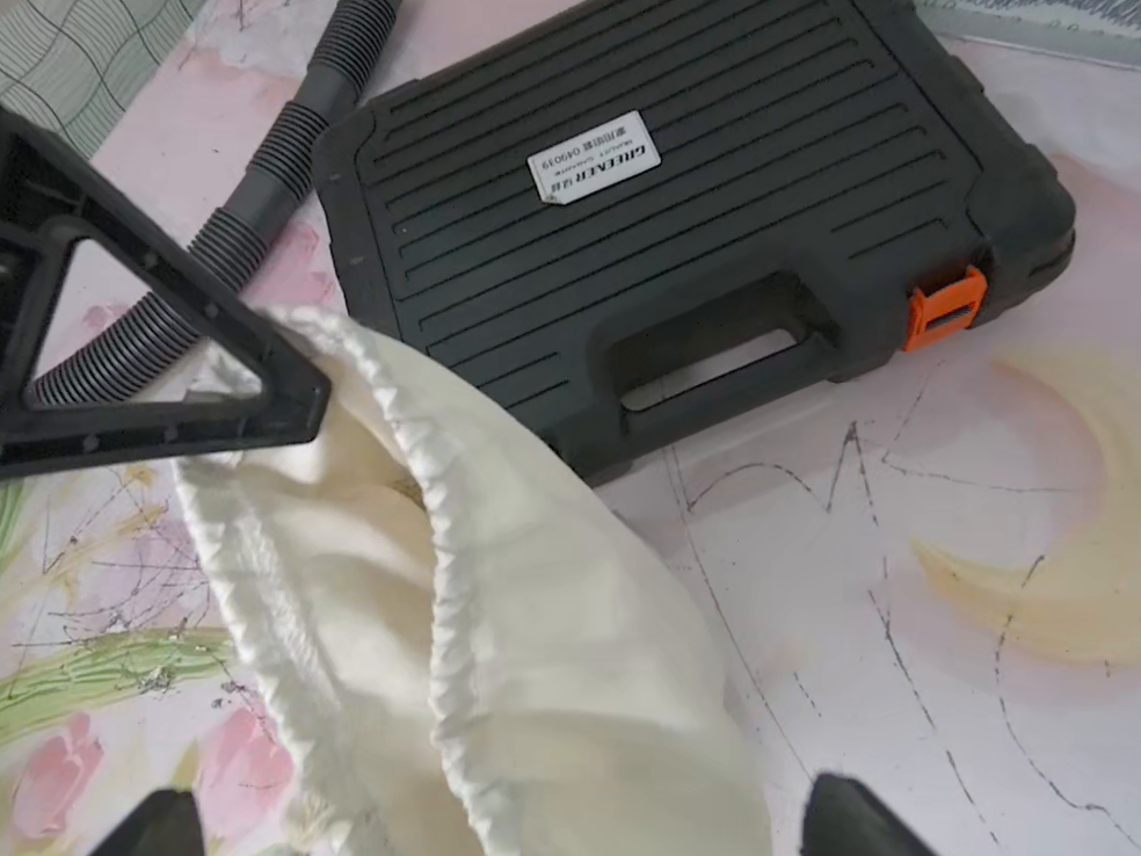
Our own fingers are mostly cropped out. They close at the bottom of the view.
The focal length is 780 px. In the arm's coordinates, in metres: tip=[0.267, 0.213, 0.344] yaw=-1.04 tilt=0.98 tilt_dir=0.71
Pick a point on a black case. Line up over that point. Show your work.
Black case: at (843, 195)
Going straight down, the gripper lands at: (667, 836)
Offset right in the picture ≈ 0.120 m
Offset up in the picture ≈ 0.274 m
Picture right, in the arm's axes = (cos(yaw), sin(yaw)) = (cos(-1.04), sin(-1.04)) = (0.506, -0.862)
Picture up, in the arm's axes = (-sin(yaw), cos(yaw)) = (0.862, 0.506)
Move = offset right * picture right + offset up * picture up = 0.120 * (0.506, -0.862) + 0.274 * (0.862, 0.506) = (0.297, 0.035) m
Target = tip + move = (0.267, 0.213) + (0.297, 0.035) = (0.564, 0.248) m
Distance to move = sqrt(0.297^2 + 0.035^2) = 0.299 m
Lined up to begin with (within 0.02 m)? 0.299 >= 0.02, so no
